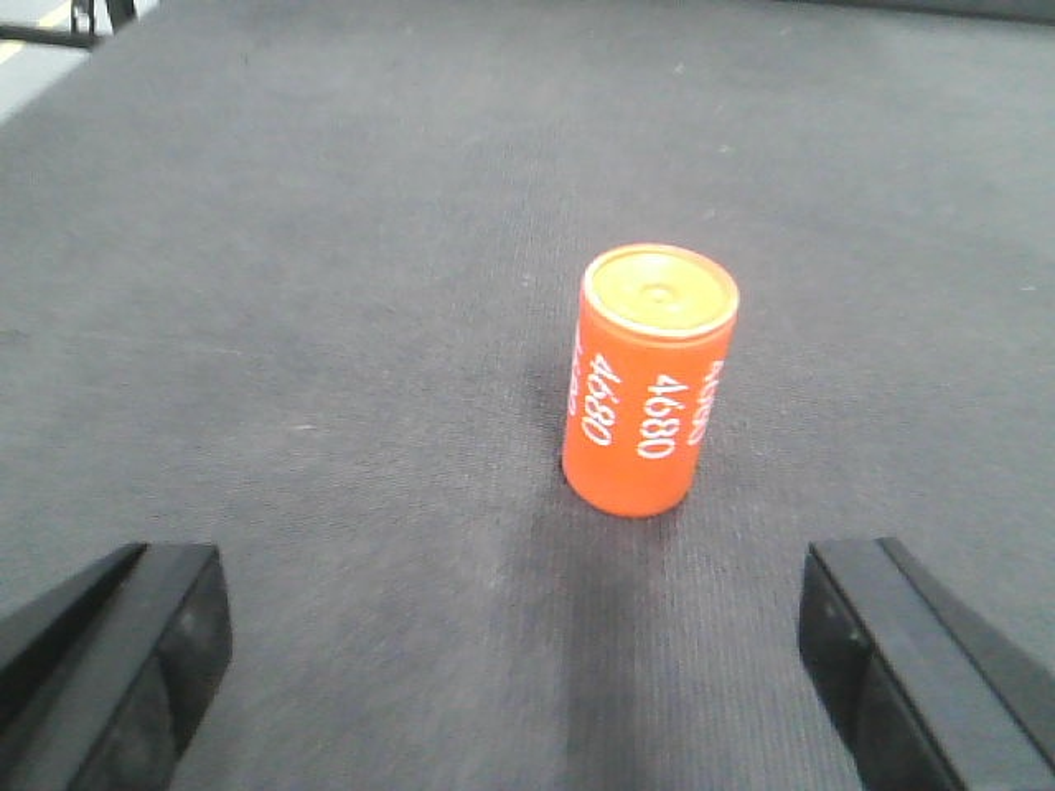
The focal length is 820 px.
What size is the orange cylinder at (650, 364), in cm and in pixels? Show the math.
Real span ≈ 8.8 cm
Opposite edges: (631, 517), (665, 245)
Span in pixels = sqrt((665 - 631)^2 + (517 - 245)^2) = 274 px
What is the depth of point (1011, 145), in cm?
49.9
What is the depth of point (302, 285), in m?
0.354
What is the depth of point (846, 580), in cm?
9.9
